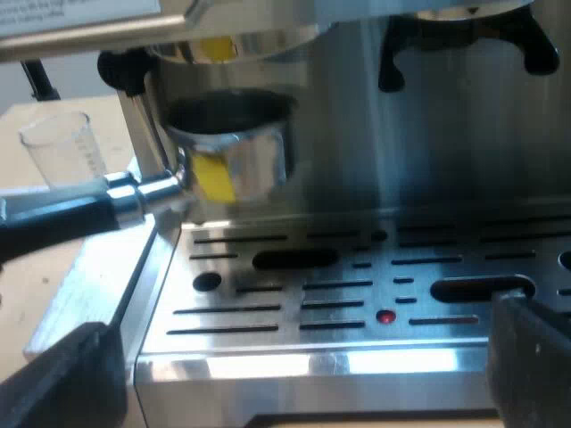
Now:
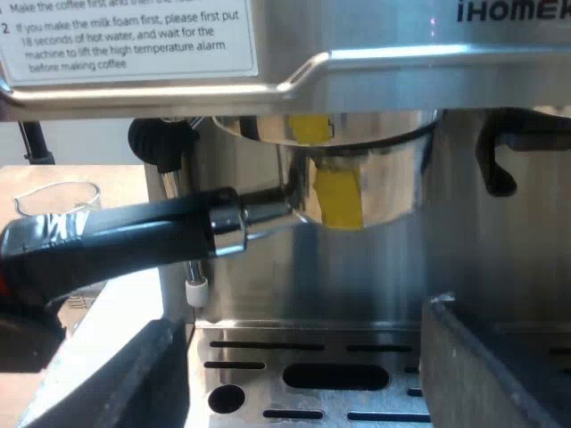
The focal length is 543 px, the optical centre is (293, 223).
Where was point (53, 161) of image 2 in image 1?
[58, 97]
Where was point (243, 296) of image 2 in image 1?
hidden
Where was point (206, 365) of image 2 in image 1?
[191, 257]
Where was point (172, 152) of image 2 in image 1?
[137, 79]
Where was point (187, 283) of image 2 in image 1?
hidden
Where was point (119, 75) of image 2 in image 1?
[61, 22]
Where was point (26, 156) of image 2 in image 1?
[33, 95]
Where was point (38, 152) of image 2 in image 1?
[44, 90]
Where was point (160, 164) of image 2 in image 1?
[128, 89]
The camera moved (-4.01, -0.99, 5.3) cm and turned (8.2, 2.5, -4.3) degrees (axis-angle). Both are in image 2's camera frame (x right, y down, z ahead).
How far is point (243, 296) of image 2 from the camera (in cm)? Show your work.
In image 1: hidden, so can't triangulate
Estimated depth ≈ 32.5 cm
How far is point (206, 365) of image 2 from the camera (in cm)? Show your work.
In image 1: (191, 257)
Lens distortion: small
With the camera's turn undone = (191, 257) rotated by (-8.2, -2.5, 4.3) degrees = (159, 328)
Disparity in x = 159 − 206 = -47 px
Pixels from centre = 159 − 293 = -134 px
Depth = (focal length × move right − pixels from centre × move ahead) / disparity = (543 × (-4.01) − (-134) × 5.3) / (-47) = (-2177.43 − (-710.2)) / (-47) = -1467.23 / (-47) = 31.2 cm
